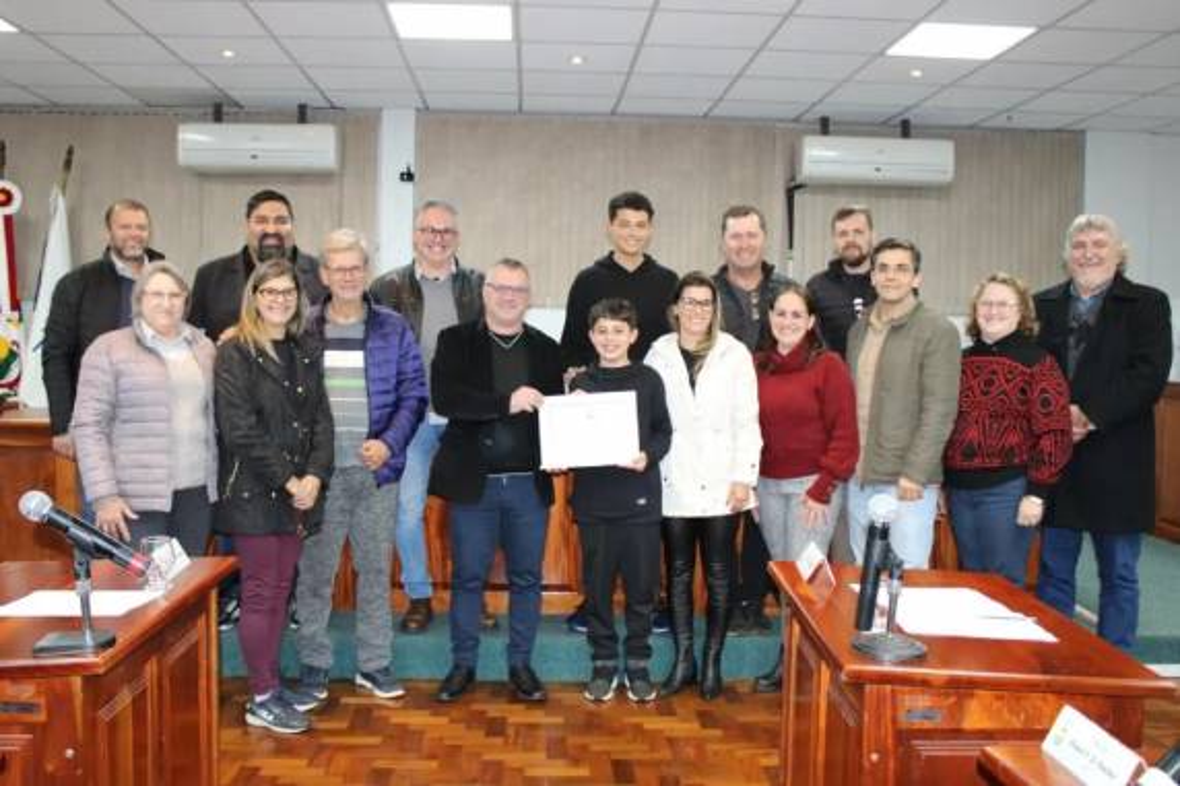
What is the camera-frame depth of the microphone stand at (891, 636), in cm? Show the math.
Opposite edges: (891, 553), (921, 657)
Actual size parallel to the image plane ≈ 19.5 cm
Apparent size = sqrt((921 - 891)^2 + (657 - 553)^2) = 108 px
Focal length ≈ 1000 px
Distance from the camera = focal length * actual size / apparent size = 1000 * 19.5 / 108 = 180.6 cm
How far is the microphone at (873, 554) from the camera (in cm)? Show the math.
Opposite edges: (883, 492), (869, 632)
Actual size parallel to the image plane ≈ 26.1 cm
Apparent size = sqrt((883 - 869)^2 + (632 - 492)^2) = 141 px
Distance from the camera = focal length * actual size / apparent size = 1000 * 26.1 / 141 = 185.1 cm
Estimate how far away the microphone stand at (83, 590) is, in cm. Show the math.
Opposite edges: (82, 549), (37, 656)
Actual size parallel to the image plane ≈ 20.1 cm
Apparent size = sqrt((82 - 37)^2 + (656 - 549)^2) = 116 px
Distance from the camera = focal length * actual size / apparent size = 1000 * 20.1 / 116 = 173.3 cm
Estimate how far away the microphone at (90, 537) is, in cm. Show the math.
Opposite edges: (21, 495), (144, 573)
Actual size parallel to the image plane ≈ 27.1 cm
Apparent size = sqrt((144 - 21)^2 + (573 - 495)^2) = 146 px
Distance from the camera = focal length * actual size / apparent size = 1000 * 27.1 / 146 = 185.6 cm
